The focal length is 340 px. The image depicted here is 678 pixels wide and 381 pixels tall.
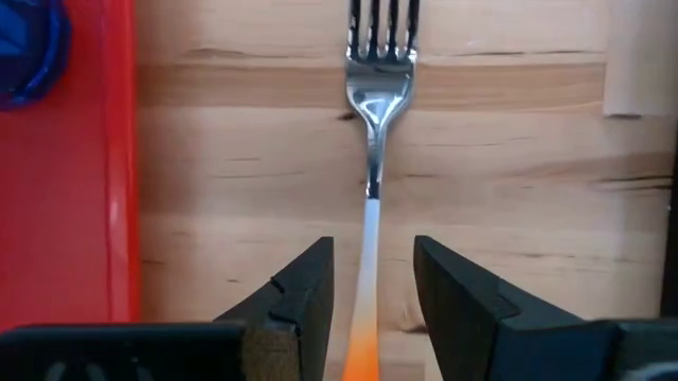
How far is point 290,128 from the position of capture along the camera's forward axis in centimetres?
13.7

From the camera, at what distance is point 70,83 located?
0.142 metres

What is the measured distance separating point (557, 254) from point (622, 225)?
0.026 metres

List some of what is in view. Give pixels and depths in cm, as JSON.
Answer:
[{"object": "fork", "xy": [378, 106], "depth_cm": 13.1}, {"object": "pale block", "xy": [641, 53], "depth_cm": 12.6}]

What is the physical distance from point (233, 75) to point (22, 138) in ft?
0.316

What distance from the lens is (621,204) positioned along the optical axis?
0.427ft

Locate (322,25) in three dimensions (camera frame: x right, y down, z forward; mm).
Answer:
(-9, -64, 133)

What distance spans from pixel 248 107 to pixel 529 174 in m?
0.113

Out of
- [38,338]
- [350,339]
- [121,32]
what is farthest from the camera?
[350,339]

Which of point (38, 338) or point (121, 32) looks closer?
point (38, 338)

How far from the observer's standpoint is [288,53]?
0.441 ft

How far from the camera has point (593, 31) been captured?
0.415 feet

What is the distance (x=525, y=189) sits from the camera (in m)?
0.133

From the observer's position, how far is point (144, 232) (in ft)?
0.474

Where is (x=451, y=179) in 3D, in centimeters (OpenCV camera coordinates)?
(4.1, -0.4, 13.4)

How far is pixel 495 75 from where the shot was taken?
0.130 meters

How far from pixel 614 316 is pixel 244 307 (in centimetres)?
14.6

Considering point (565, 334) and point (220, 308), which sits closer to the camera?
point (565, 334)
